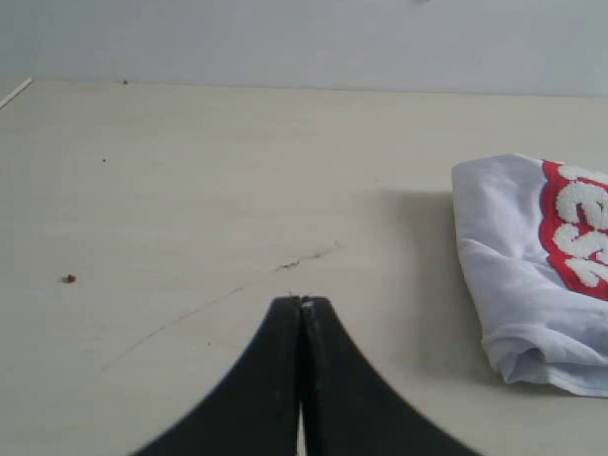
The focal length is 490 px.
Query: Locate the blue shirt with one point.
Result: No blue shirt visible.
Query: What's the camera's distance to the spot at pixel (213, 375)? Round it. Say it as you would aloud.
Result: Thirty-one centimetres.
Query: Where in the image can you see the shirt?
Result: (509, 265)
